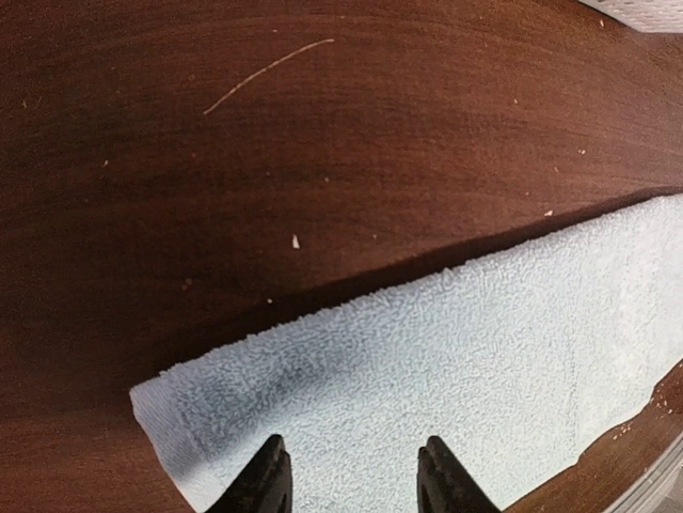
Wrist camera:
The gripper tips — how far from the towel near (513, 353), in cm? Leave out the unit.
9.5

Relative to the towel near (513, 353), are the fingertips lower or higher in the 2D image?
lower

